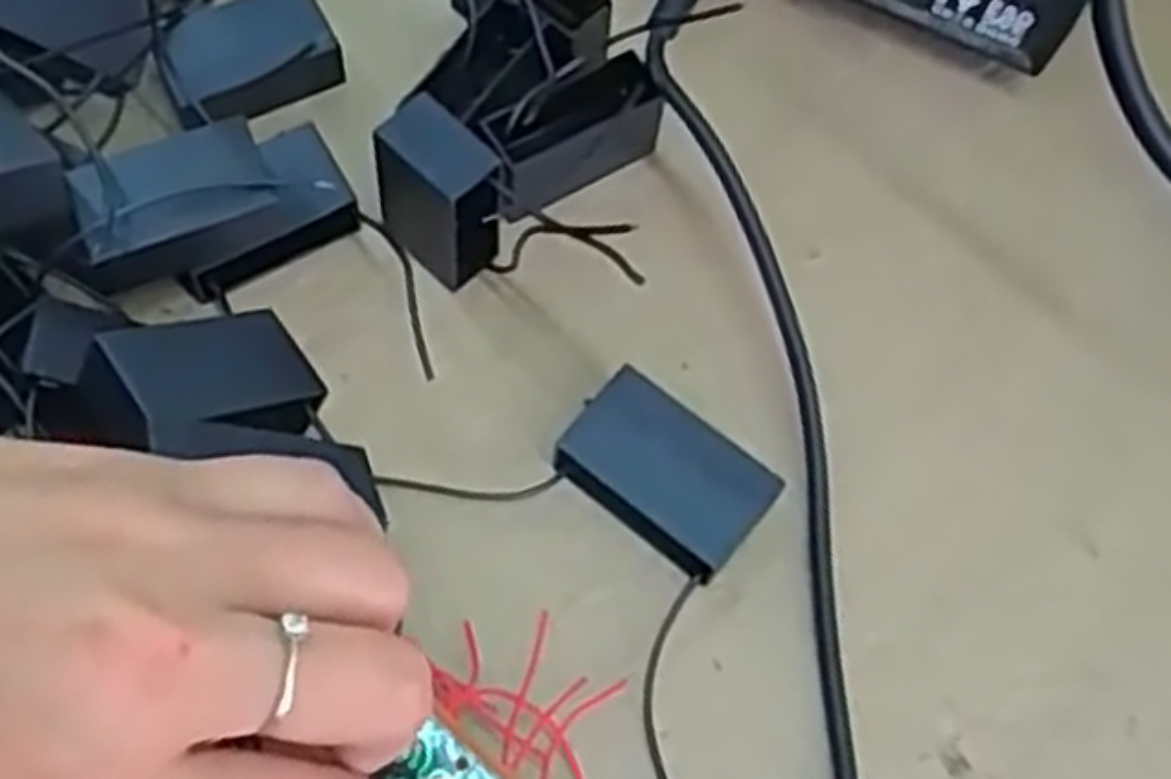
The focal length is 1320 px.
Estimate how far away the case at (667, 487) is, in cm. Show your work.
Opposite edges: (582, 407), (748, 538)
True size ≈ 5.2 cm
Apparent size = sqrt((748 - 582)^2 + (538 - 407)^2) = 211 px
Depth = focal length * true size / apparent size = 1320 * 5.2 / 211 = 32.5 cm
